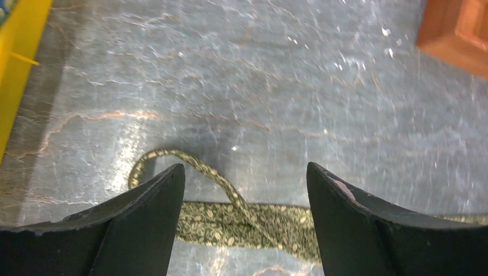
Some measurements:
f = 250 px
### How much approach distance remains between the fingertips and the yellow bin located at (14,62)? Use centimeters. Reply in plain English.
Ignoring sideways offset, the yellow bin located at (14,62) is ahead of the fingertips along the approach axis by 8.0 centimeters.

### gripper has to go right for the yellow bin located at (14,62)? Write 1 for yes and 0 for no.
0

